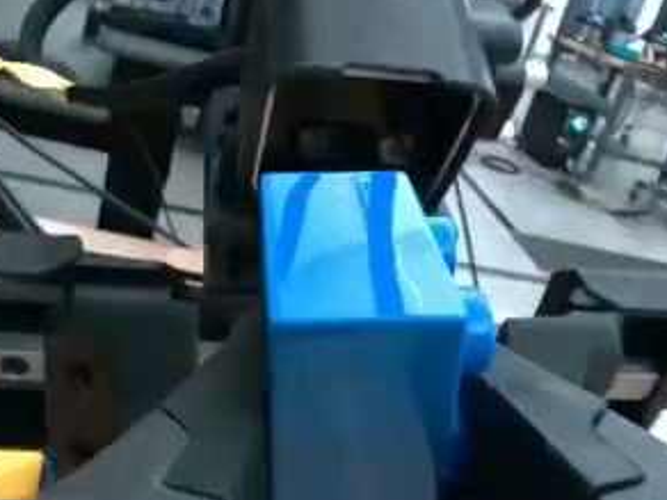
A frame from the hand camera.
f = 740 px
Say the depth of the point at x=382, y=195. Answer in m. 0.10
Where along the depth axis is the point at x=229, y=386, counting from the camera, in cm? 8
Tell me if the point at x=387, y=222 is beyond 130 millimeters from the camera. no
